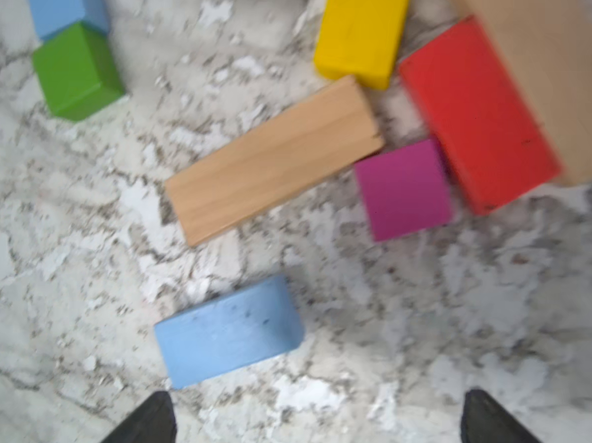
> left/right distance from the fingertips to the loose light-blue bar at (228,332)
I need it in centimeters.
Left: 3 centimeters.
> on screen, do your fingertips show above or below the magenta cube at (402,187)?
Below.
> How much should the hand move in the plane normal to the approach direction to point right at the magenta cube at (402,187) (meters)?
Right: 0.03 meters, up: 0.04 meters.
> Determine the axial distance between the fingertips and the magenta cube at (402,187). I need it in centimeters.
5 centimeters.
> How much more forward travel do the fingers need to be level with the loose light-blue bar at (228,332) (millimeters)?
44 millimeters.
